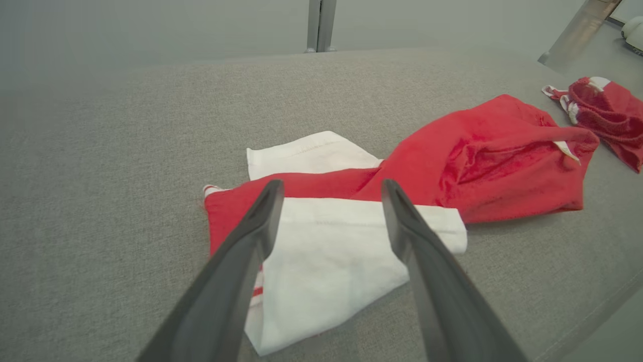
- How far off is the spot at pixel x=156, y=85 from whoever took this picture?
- I'd estimate 311 mm.
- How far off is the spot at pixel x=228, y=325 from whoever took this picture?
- I'd estimate 60 mm.
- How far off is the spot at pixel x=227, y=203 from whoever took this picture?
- I'd estimate 167 mm.
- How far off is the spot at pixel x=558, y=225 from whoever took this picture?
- I'd estimate 251 mm.
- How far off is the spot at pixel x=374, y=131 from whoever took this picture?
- I'd estimate 289 mm.
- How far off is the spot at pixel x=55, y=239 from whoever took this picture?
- I'd estimate 180 mm.
